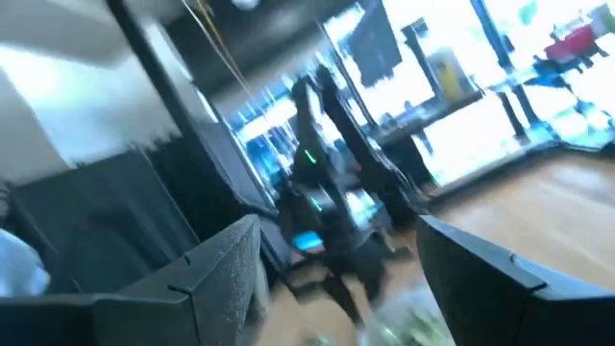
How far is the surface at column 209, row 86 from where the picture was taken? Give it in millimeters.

2329 millimeters

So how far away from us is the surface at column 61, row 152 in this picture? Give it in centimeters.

156.1 centimeters

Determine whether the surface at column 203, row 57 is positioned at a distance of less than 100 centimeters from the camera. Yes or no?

No

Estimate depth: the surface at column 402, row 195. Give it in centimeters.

71.3 centimeters

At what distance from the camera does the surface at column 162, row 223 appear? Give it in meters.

1.854 meters

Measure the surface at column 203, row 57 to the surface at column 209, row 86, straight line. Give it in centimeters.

20.7 centimeters

